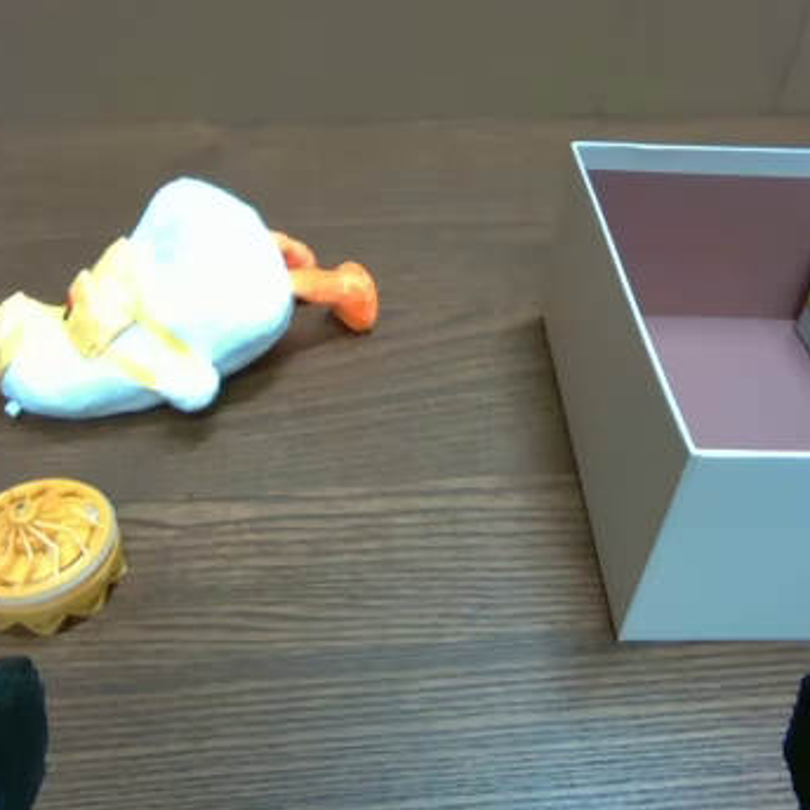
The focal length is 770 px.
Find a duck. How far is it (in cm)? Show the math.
Location: (175, 309)
Edge pixels: (131, 234), (211, 400)
Span in pixels = √((211 - 131)² + (400 - 234)²) = 184 px
Real span ≈ 7.5 cm
Distance from the camera = focal length · real span / span in pixels = 770 · 7.5 / 184 = 31.4 cm
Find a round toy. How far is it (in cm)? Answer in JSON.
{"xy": [38, 563], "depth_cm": 24.4}
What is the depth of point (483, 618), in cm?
26.5
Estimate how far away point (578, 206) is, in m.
0.322
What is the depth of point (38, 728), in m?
0.095
